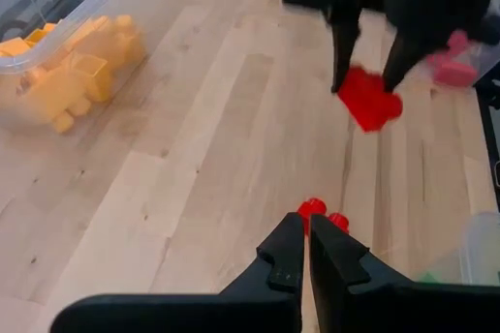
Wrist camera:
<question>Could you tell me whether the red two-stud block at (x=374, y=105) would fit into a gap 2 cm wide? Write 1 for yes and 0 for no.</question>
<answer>0</answer>
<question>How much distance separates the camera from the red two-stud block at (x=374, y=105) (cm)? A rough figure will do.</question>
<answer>It's about 28 cm away.</answer>
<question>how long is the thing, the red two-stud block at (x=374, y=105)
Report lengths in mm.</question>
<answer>I'd guess 60 mm.</answer>
